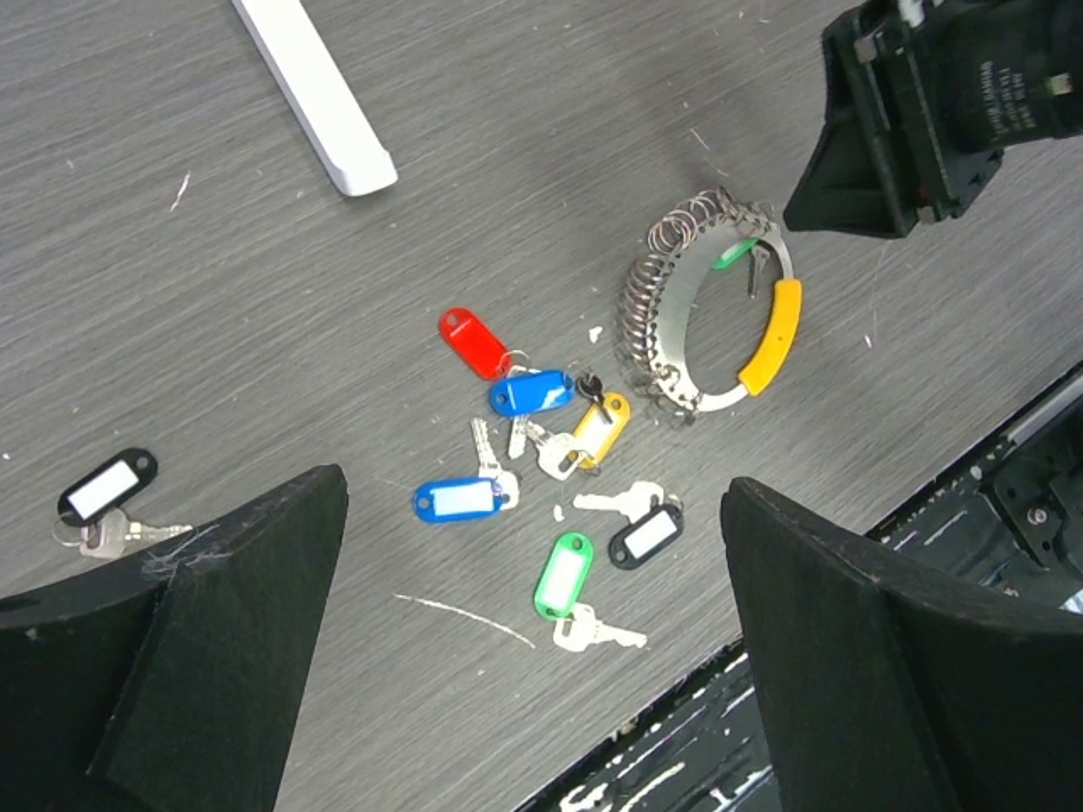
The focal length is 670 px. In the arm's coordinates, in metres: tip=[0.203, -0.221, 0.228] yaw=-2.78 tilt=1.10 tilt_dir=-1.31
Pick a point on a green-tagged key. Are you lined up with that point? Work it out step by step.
Green-tagged key: pixel (562, 582)
Going straight down, the gripper lands at: (458, 519)
Gap right in the picture ≈ 0.057 m
Gap up in the picture ≈ -0.032 m
Picture right, in the arm's axes = (cos(yaw), sin(yaw)) = (cos(-2.78), sin(-2.78)) = (-0.935, -0.354)
Picture up, in the arm's axes = (-sin(yaw), cos(yaw)) = (0.354, -0.935)
Move = gap right * picture right + gap up * picture up = 0.057 * (-0.935, -0.354) + (-0.032) * (0.354, -0.935) = (-0.065, 0.010) m
Goal = tip + move = (0.203, -0.221) + (-0.065, 0.010) = (0.138, -0.211) m
Distance to move = sqrt((-0.065)^2 + 0.010^2) = 0.066 m
Lined up (within 0.02 m)? 0.066 >= 0.02, so no
